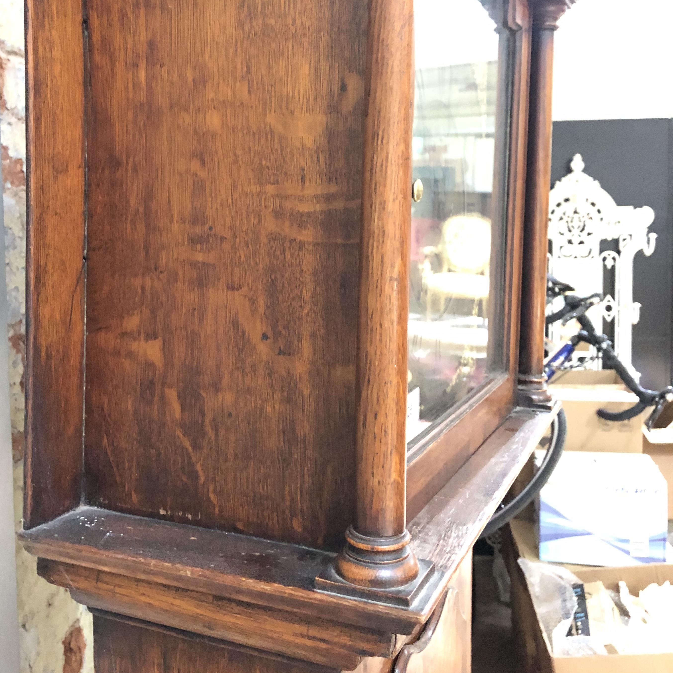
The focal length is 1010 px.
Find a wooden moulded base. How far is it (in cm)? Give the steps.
Pixel: (273, 570)
Edge pixels: (48, 578), (478, 534)
Span in the image = sqrt((478 - 48)^2 + (578 - 534)^2) = 432 px
Physical span: about 26.3 cm
Depth = focal length * physical span / span in the image = 1010 * 26.3 / 432 = 61.5 cm
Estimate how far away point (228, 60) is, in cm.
61.8
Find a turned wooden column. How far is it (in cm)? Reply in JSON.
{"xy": [386, 188], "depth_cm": 55.6}
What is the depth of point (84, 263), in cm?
66.7
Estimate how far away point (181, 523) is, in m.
0.649
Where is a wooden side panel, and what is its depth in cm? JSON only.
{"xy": [226, 187], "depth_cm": 62.2}
